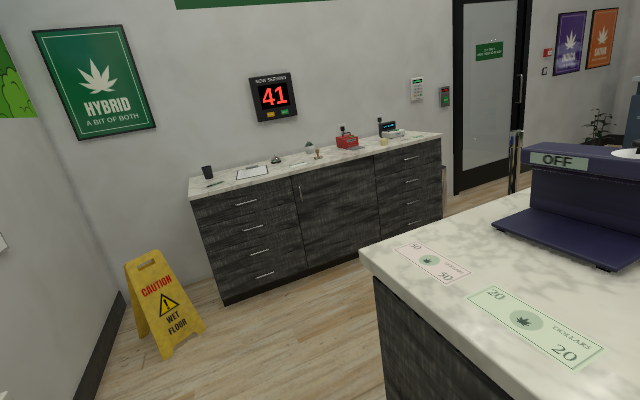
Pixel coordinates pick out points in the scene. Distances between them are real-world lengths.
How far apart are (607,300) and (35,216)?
2.26 m

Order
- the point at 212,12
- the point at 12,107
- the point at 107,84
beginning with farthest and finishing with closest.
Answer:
the point at 212,12, the point at 107,84, the point at 12,107

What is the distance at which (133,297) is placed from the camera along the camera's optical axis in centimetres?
186.7

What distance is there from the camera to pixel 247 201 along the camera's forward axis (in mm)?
1964

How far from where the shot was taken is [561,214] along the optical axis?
2.055 feet

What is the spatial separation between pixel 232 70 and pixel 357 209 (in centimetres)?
143.8

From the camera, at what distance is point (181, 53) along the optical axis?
213.0 cm

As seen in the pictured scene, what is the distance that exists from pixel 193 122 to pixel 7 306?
149.8 centimetres

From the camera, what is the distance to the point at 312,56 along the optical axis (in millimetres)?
2481

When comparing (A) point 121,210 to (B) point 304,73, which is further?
(B) point 304,73

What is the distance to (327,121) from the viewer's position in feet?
8.78

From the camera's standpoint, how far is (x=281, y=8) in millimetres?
2300

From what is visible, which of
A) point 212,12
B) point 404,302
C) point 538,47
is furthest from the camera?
point 538,47

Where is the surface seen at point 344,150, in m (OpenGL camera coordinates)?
(0.199, 0.403, -2.427)

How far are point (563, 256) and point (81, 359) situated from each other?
220.5 centimetres

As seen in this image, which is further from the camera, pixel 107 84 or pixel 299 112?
pixel 299 112

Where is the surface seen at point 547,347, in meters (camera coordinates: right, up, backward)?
(0.281, -0.182, -0.369)

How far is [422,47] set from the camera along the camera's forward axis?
2.85 metres

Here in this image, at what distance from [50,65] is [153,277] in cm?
147.8

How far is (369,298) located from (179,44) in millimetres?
2224

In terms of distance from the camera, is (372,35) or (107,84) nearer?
(107,84)

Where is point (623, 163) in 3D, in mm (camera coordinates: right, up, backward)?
(484, 58, -475)

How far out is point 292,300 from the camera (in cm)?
216.0
